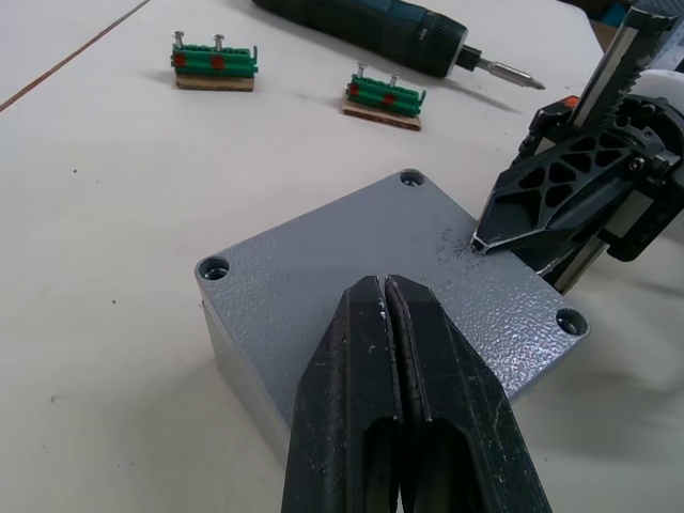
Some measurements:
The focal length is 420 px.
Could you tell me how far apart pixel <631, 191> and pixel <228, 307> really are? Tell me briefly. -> Straight line: 137 mm.
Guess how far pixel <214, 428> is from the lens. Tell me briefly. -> Roughly 130 mm.
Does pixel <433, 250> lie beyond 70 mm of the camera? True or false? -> True
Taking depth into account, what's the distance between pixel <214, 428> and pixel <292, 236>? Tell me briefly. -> Roughly 65 mm in a straight line.
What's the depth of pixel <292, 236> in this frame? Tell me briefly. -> Roughly 121 mm.
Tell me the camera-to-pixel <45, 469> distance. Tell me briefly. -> Looks like 114 mm.
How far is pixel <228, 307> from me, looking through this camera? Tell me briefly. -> 103 mm.
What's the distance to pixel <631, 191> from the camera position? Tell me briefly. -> Somewhere near 143 mm.
